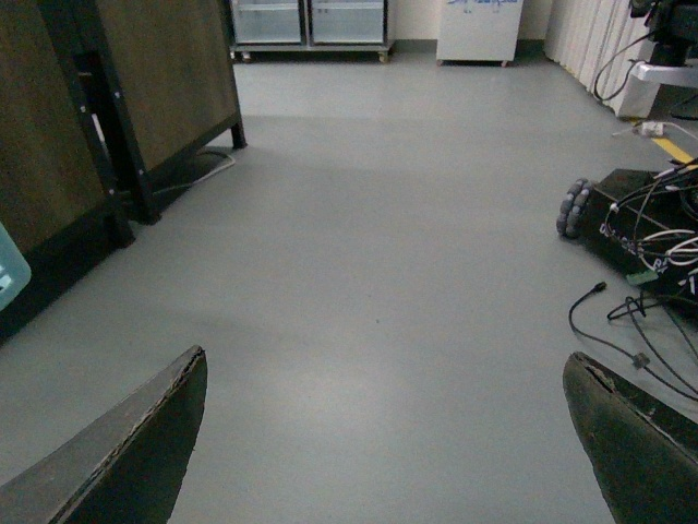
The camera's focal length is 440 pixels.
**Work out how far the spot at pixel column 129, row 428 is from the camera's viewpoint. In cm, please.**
7.1 cm

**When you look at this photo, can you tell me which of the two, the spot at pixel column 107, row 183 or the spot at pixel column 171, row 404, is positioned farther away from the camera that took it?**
The spot at pixel column 107, row 183

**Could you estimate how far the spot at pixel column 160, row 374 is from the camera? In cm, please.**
8.5 cm

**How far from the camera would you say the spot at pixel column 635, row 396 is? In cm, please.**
8.1 cm

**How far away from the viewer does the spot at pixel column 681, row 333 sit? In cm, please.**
85.3 cm

